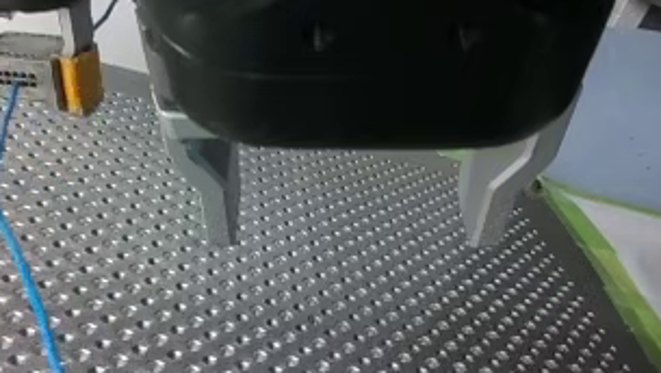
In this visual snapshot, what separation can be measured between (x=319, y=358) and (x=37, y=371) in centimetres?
16.5

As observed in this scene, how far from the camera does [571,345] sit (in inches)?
20.47

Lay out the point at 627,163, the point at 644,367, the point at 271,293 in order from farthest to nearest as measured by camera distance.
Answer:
the point at 627,163 > the point at 644,367 > the point at 271,293

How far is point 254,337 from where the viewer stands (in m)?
0.410

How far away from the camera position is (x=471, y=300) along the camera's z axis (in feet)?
1.734

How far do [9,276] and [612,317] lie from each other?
0.476 m

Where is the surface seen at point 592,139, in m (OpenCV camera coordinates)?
(0.379, -0.068, 0.978)

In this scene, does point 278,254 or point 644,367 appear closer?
point 278,254

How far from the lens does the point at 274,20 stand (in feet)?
0.257

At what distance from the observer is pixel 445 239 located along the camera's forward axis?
59.8 centimetres

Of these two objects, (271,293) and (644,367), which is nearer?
(271,293)

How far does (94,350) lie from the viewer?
14.14 inches

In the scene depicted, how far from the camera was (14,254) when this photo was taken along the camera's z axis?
1.292ft

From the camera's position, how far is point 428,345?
0.461 meters

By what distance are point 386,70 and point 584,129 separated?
3.217ft

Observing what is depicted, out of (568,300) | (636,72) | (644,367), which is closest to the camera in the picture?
(644,367)

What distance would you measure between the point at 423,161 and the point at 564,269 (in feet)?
0.624

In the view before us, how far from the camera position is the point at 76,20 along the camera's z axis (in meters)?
0.295

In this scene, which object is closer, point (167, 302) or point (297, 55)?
point (297, 55)

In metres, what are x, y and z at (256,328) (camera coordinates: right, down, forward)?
(-0.047, 0.091, 0.420)

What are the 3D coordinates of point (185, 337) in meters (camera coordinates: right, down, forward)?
(-0.087, 0.090, 0.391)

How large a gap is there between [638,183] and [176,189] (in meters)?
0.671
